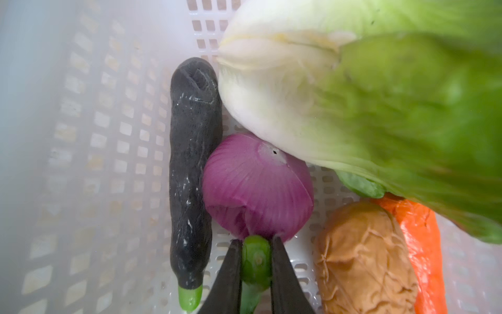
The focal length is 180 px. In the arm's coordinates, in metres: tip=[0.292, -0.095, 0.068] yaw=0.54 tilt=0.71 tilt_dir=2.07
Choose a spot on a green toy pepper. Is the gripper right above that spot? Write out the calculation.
Green toy pepper: at (255, 261)
Going straight down, the gripper lands at: (252, 250)
Offset right in the image ≈ 0.001 m
Offset up in the image ≈ 0.001 m
Image right, in the arm's axes = (cos(yaw), sin(yaw)) = (cos(0.54), sin(0.54)) = (0.858, 0.514)
Image up, in the arm's axes = (-sin(yaw), cos(yaw)) = (-0.514, 0.858)
Move = offset right × image right + offset up × image up = 0.001 × (0.858, 0.514) + 0.001 × (-0.514, 0.858) = (0.000, 0.001) m
Target = tip + move = (0.292, -0.095) + (0.000, 0.001) = (0.292, -0.094) m
Distance to move = √(0.000² + 0.001²) = 0.001 m
Lined up (within 0.02 m)? 0.001 < 0.02, so yes
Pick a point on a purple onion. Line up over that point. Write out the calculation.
Purple onion: at (258, 187)
Going straight down, the gripper lands at: (252, 250)
Offset right in the image ≈ 0.003 m
Offset up in the image ≈ 0.031 m
Image right, in the arm's axes = (cos(yaw), sin(yaw)) = (cos(0.54), sin(0.54)) = (0.858, 0.514)
Image up, in the arm's axes = (-sin(yaw), cos(yaw)) = (-0.514, 0.858)
Move = offset right × image right + offset up × image up = 0.003 × (0.858, 0.514) + 0.031 × (-0.514, 0.858) = (-0.013, 0.028) m
Target = tip + move = (0.292, -0.095) + (-0.013, 0.028) = (0.279, -0.067) m
Distance to move = √((-0.013)² + 0.028²) = 0.031 m
Lined up already (within 0.02 m)? 0.031 ≥ 0.02, so no
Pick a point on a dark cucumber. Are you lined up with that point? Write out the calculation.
Dark cucumber: at (193, 163)
Going straight down, the gripper lands at: (252, 250)
Offset right in the image ≈ -0.039 m
Offset up in the image ≈ 0.046 m
Image right, in the arm's axes = (cos(yaw), sin(yaw)) = (cos(0.54), sin(0.54)) = (0.858, 0.514)
Image up, in the arm's axes = (-sin(yaw), cos(yaw)) = (-0.514, 0.858)
Move = offset right × image right + offset up × image up = -0.039 × (0.858, 0.514) + 0.046 × (-0.514, 0.858) = (-0.057, 0.019) m
Target = tip + move = (0.292, -0.095) + (-0.057, 0.019) = (0.235, -0.076) m
Distance to move = √((-0.057)² + 0.019²) = 0.060 m
Lined up (within 0.02 m)? 0.060 ≥ 0.02, so no
